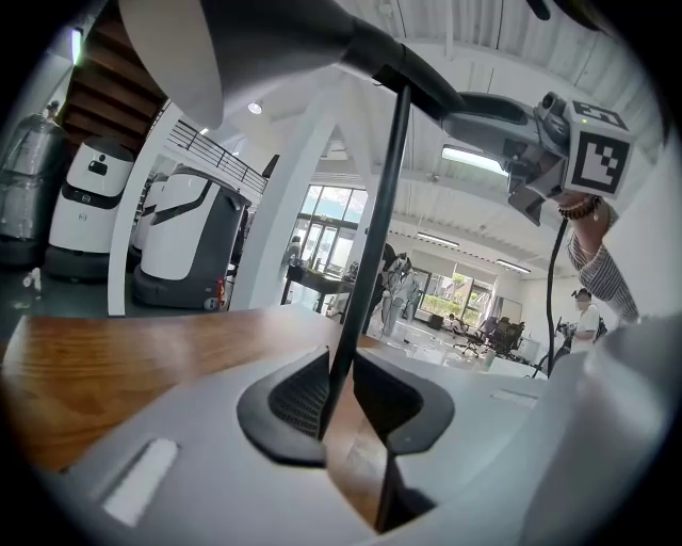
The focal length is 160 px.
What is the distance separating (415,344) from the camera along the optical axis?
292.1 cm

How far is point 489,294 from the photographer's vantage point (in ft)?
13.177

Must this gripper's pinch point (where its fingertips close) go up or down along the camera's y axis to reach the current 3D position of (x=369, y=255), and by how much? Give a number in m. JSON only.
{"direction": "up", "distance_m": 0.062}

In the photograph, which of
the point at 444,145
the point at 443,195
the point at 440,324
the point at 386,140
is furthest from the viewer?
the point at 440,324

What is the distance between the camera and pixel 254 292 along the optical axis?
1071 mm

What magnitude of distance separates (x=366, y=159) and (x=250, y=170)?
6.194m

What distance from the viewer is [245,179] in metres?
5.756

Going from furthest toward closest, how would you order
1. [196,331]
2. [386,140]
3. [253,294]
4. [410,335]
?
1. [410,335]
2. [386,140]
3. [253,294]
4. [196,331]

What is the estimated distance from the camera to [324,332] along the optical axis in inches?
25.55

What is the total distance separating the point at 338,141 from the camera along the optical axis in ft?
14.618

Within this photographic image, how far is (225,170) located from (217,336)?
7313mm

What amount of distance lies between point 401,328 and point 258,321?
3.785 metres

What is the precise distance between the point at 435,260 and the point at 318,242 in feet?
14.464

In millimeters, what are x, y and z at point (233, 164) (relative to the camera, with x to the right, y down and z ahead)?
(-4278, -4264, 5054)

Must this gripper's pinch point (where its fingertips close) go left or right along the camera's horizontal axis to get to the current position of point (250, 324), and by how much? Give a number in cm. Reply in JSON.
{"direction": "left", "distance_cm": 30.3}

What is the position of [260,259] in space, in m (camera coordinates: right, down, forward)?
(-0.559, -0.079, 1.053)

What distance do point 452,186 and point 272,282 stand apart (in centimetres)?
277.2

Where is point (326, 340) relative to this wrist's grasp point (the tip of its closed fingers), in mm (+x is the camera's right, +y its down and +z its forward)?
(-61, 212, 469)

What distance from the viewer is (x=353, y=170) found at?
541.6 cm

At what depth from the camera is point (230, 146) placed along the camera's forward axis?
4.607 m

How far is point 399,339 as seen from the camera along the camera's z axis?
299.1 centimetres

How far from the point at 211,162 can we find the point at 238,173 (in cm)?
125.3

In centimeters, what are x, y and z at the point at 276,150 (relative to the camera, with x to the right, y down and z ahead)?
(-265.6, -498.1, 549.7)

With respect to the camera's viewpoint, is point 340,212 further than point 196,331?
Yes

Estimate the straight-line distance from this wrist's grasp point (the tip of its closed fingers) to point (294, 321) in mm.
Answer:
591

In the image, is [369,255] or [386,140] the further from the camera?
[386,140]
